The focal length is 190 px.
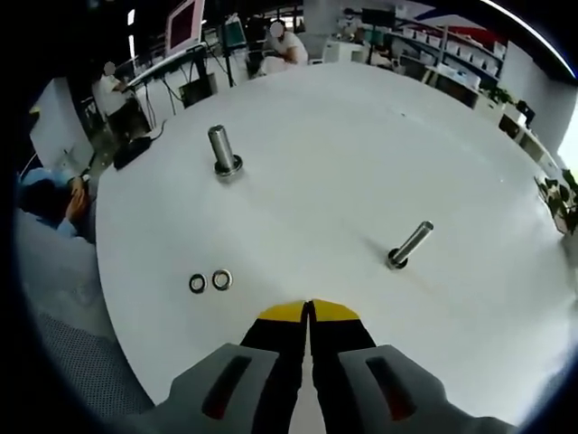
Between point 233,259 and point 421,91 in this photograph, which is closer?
point 233,259

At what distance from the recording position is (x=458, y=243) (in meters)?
0.156

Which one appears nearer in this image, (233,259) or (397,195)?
(233,259)

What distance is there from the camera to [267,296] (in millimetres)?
140

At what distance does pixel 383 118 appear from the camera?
1.008 ft

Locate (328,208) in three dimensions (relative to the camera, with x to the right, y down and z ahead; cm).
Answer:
(2.6, -0.7, 18.7)

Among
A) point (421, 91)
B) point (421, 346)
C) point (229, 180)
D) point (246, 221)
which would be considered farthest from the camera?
point (421, 91)

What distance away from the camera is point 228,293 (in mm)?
140

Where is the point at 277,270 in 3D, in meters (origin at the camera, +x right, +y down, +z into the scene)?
(-0.020, 0.045, 0.152)

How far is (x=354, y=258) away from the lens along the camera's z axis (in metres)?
0.156

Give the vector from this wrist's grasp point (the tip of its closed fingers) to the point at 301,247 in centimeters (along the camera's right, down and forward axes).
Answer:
(-1.2, -2.8, 3.6)

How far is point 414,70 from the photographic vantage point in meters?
2.956

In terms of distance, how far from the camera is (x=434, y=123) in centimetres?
32.1

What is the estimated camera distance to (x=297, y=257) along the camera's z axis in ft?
0.521

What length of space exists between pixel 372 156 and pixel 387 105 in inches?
9.24

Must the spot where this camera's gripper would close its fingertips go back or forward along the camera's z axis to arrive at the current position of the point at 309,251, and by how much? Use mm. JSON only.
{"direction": "forward", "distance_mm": 33}

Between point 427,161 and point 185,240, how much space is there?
0.332 meters

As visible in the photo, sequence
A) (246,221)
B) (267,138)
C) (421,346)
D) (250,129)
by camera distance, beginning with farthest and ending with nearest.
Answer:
(250,129) > (267,138) > (246,221) > (421,346)

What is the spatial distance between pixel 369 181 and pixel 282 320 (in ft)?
0.581

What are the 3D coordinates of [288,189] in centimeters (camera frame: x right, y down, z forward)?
(-1.4, -2.8, 20.3)

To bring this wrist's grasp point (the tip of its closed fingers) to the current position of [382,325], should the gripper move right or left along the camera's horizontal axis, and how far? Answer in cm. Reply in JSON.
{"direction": "right", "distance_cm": 5.1}

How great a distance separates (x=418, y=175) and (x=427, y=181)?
0.57 inches

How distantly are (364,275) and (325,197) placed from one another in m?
0.088

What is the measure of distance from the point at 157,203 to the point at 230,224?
125 millimetres

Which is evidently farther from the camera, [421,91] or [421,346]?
[421,91]

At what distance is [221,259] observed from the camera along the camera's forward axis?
0.157m

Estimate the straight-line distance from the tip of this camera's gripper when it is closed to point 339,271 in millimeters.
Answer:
31
